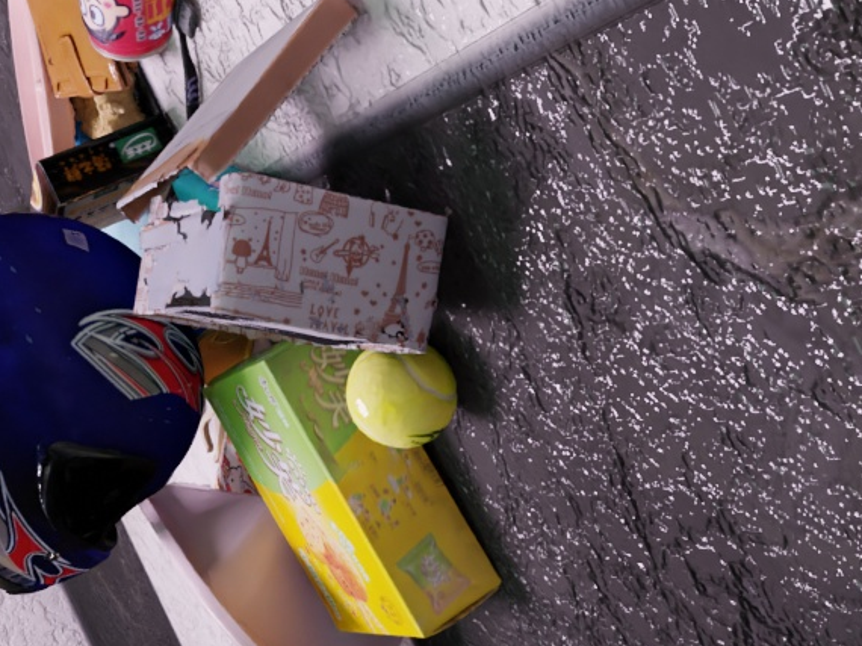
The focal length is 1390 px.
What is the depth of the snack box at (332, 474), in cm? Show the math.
Opposite edges: (268, 347), (437, 634)
True size ≈ 23.0 cm
Size in pixels = √((437 − 268)² + (634 − 347)²) = 333 px
Distance = focal length × true size / size in pixels = 1390 × 23.0 / 333 = 96.0 cm
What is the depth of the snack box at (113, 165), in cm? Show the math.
Opposite edges: (35, 180), (174, 129)
True size ≈ 11.7 cm
Size in pixels = √((174 − 35)² + (180 − 129)²) = 148 px
Distance = focal length × true size / size in pixels = 1390 × 11.7 / 148 = 109.9 cm
